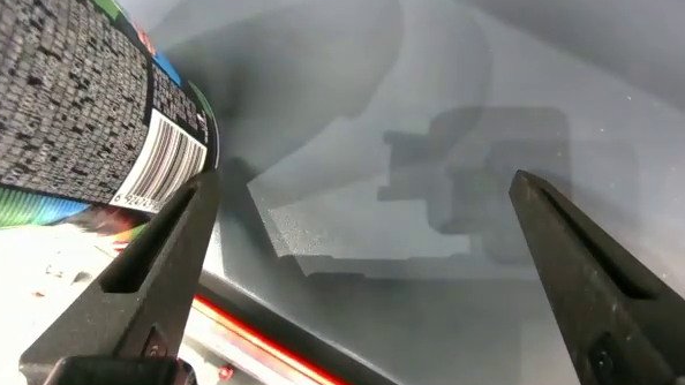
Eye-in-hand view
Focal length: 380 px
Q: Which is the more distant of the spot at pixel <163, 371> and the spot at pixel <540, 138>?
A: the spot at pixel <540, 138>
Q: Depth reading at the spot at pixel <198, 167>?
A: 128 millimeters
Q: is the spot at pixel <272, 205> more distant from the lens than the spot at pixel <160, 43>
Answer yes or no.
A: no
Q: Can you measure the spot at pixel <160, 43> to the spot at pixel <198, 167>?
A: 67 millimeters
